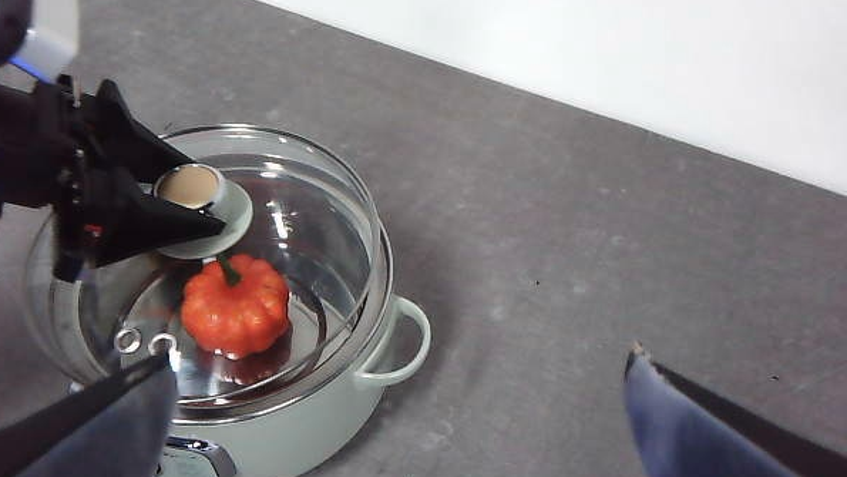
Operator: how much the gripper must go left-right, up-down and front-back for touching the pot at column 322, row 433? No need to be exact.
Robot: Estimate: 55mm left, 213mm down and 255mm forward.
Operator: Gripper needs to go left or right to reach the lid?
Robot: Left, no doubt.
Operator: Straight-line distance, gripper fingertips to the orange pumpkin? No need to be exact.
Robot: It measures 363mm.
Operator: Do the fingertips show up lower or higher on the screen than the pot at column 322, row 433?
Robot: The fingertips are higher in the picture.
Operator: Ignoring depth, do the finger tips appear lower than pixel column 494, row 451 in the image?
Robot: No.
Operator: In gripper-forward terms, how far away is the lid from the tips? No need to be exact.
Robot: 377mm along the approach axis.
